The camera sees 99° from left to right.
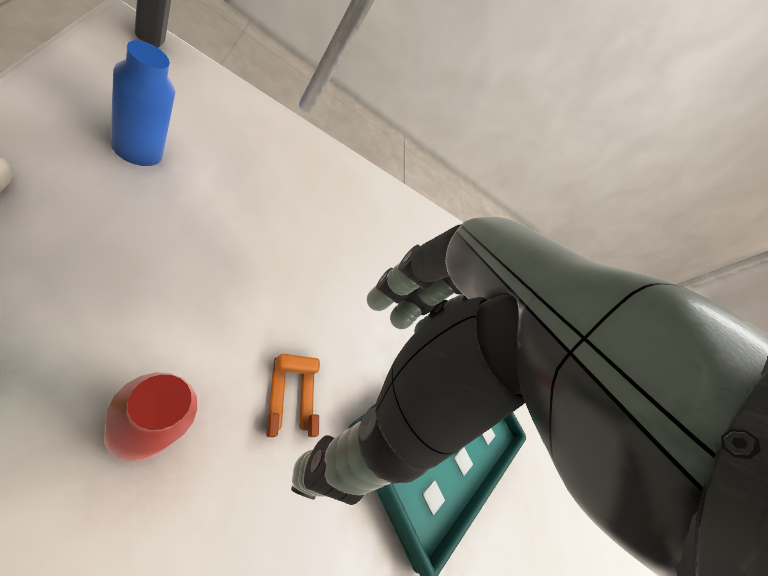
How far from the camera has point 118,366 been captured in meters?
0.234

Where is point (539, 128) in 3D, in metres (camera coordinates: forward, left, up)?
(2.496, -1.173, 1.203)

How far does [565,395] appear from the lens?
6.6 centimetres

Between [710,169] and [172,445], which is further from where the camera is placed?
[710,169]

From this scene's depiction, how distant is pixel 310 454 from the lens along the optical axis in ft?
0.500

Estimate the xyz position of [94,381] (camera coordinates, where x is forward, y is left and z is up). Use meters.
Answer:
(0.223, 0.195, -0.063)

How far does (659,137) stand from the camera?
2.522 meters

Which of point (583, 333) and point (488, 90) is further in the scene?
point (488, 90)

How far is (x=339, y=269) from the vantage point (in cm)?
39.9

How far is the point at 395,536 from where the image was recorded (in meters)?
0.300

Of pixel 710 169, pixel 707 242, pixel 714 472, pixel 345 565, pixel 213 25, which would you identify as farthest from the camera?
pixel 707 242

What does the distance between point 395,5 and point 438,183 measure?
3.623 ft

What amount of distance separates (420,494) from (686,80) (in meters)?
3.135

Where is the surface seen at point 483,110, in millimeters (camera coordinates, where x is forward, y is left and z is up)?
(2399, -721, 1287)

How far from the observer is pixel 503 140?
8.485 ft

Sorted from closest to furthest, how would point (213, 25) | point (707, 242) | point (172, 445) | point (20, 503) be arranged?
point (20, 503) → point (172, 445) → point (213, 25) → point (707, 242)

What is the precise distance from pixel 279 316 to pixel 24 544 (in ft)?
0.672

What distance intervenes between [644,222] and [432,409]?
13.484 feet

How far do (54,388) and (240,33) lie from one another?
91.85 inches

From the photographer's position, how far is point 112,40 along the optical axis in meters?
0.348

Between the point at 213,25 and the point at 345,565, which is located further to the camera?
the point at 213,25

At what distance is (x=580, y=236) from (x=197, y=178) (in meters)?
3.850

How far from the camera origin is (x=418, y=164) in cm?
249.1
